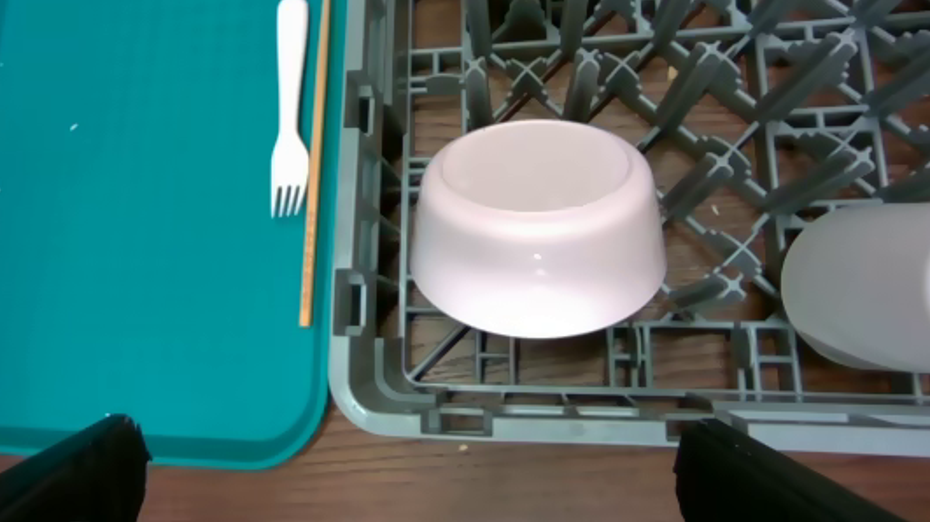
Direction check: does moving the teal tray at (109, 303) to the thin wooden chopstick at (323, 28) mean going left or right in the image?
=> right
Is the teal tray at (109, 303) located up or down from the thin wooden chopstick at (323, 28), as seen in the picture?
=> down
